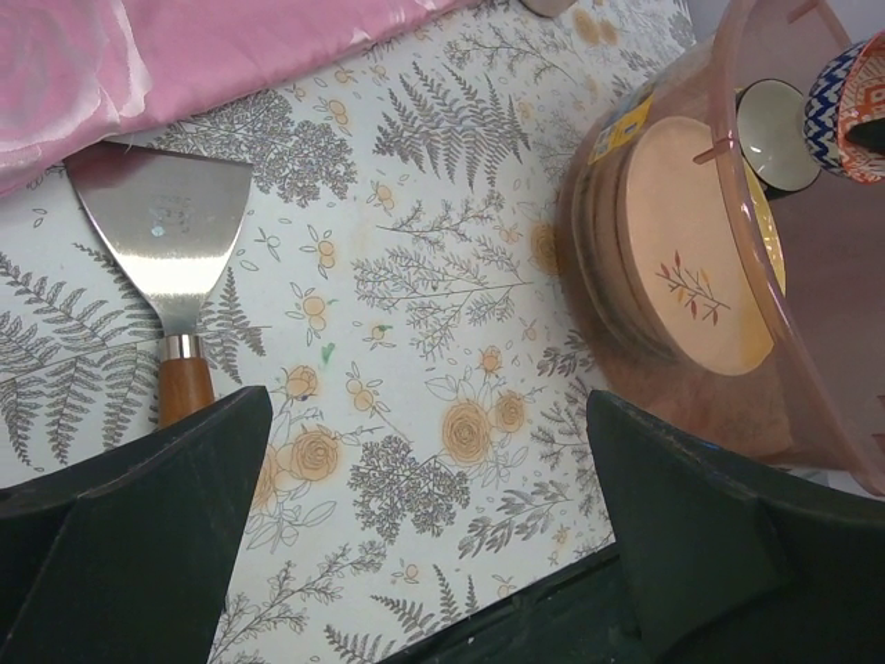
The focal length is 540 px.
**Would swinging the camera left bring the wooden handle closer to the middle of the image?**
Yes.

**Scanning sideways across the image, starting from which edge, left or right, would the wooden handle turn up sooner?**
Left.

